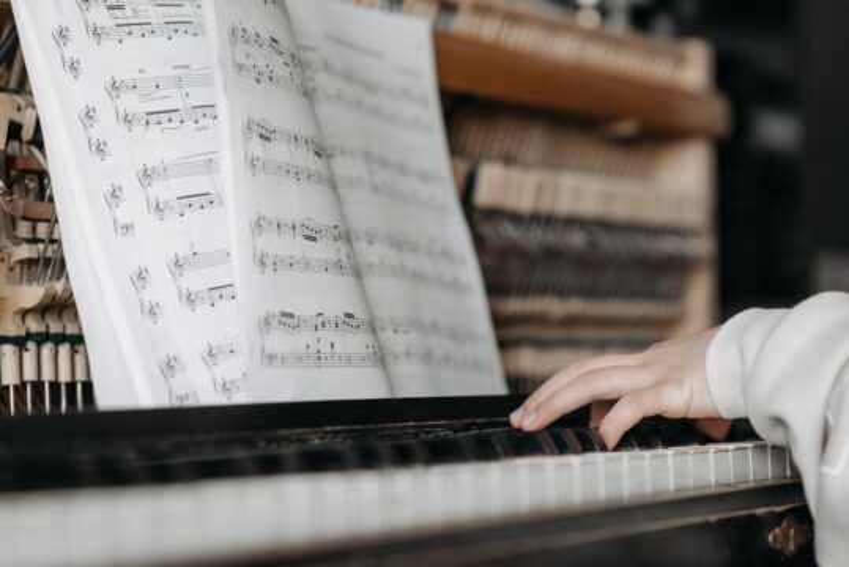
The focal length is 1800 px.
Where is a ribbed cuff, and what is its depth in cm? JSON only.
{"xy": [734, 358], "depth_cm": 123.6}
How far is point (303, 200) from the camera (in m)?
1.316
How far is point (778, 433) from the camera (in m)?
1.202
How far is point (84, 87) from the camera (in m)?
1.278
